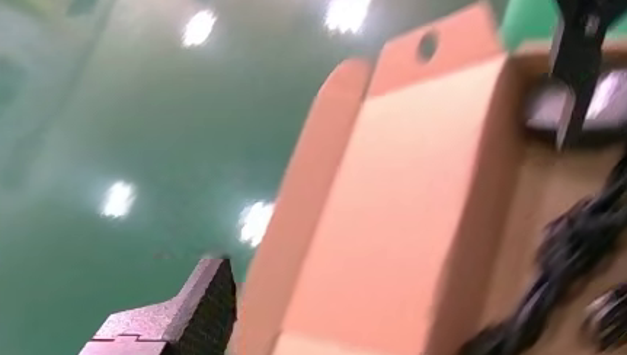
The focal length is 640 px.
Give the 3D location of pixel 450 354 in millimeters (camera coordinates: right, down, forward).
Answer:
(90, 116, 401)

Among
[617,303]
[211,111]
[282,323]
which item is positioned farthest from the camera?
[211,111]

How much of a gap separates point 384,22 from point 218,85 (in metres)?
0.572

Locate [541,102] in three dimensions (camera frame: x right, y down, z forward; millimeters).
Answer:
(166, -55, 449)

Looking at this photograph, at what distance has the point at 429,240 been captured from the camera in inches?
16.87

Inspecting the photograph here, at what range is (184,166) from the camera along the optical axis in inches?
75.80

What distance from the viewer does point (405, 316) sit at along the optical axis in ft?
1.362

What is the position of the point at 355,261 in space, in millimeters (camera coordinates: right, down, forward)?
(33, 64, 481)

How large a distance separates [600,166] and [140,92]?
2.007 meters

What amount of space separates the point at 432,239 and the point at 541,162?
10.0 centimetres

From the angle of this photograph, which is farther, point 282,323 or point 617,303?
point 282,323

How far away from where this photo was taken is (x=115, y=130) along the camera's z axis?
7.270ft

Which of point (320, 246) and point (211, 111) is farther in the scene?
point (211, 111)

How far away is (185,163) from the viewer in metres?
1.930

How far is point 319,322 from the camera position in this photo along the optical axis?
1.563 feet

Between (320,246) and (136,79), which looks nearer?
(320,246)

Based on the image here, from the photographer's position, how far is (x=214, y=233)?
172.0 centimetres

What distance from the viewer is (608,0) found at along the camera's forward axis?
29.6 centimetres

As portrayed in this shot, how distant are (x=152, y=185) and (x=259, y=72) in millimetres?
465

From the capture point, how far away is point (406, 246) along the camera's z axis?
445mm

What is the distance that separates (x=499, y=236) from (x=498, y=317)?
59mm

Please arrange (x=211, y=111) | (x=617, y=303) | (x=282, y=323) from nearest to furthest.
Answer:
1. (x=617, y=303)
2. (x=282, y=323)
3. (x=211, y=111)

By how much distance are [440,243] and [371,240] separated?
74mm
